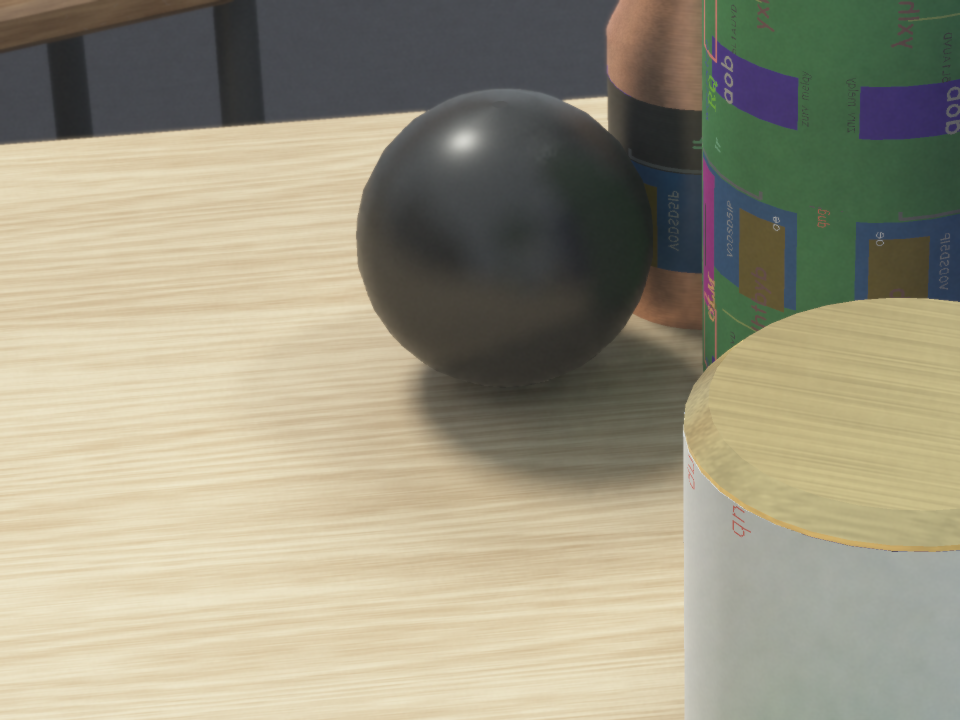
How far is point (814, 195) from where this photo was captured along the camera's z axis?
721mm

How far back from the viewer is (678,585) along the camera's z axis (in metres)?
0.719

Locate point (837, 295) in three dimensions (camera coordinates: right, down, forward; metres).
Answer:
(0.075, -0.013, 0.731)

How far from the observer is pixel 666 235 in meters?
0.797

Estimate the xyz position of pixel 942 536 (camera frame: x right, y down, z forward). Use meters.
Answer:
(0.071, 0.027, 0.541)

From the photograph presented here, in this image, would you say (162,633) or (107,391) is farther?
(107,391)

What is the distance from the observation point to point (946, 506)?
0.543 metres

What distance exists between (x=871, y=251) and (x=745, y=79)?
44 millimetres

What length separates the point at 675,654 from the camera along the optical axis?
2.293 feet

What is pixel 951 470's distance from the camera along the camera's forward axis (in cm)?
55.1

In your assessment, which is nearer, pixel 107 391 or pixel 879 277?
pixel 879 277

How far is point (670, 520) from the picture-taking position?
29.14 inches

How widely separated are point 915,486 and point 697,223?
0.251 meters

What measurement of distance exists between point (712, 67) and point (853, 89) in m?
0.038

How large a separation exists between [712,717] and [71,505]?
214 mm

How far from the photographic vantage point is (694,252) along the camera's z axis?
2.616 feet

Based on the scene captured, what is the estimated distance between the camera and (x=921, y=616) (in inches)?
21.54

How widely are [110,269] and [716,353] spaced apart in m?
0.162

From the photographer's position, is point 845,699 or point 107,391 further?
point 107,391

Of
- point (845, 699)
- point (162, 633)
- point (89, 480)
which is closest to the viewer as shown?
point (845, 699)

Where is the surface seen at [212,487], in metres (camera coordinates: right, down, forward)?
(-0.058, 0.028, 0.757)

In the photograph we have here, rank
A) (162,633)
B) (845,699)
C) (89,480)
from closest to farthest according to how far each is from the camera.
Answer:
1. (845,699)
2. (162,633)
3. (89,480)

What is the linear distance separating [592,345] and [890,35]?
0.357 ft
